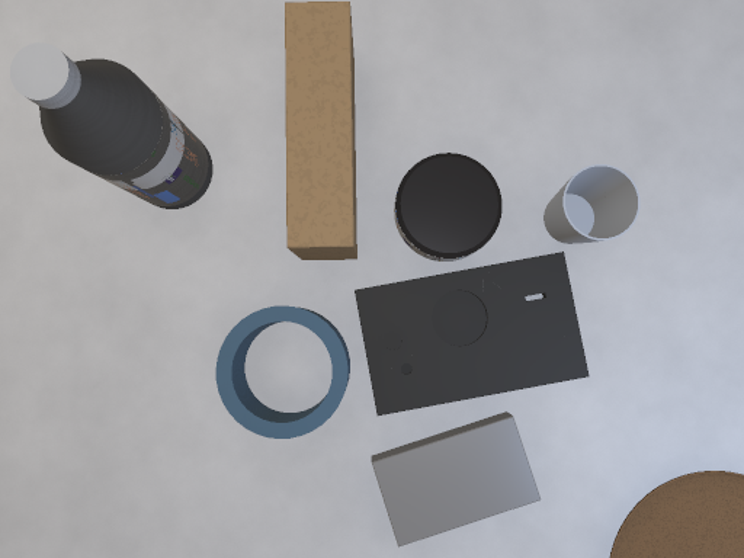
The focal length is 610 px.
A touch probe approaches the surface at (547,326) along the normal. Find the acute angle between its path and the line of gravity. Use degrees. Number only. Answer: 0
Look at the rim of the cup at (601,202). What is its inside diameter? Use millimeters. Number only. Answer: 53
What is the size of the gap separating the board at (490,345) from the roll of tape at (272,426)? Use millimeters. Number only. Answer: 14
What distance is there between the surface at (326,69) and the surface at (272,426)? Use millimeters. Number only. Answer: 262
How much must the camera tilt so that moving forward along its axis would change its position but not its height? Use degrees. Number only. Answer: 86
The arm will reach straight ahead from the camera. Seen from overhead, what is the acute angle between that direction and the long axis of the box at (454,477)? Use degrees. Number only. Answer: 73
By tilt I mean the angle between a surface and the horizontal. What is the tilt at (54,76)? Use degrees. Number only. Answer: 0
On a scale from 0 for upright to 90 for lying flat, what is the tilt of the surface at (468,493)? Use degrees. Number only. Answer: 90
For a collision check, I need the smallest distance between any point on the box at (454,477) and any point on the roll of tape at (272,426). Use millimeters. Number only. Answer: 49
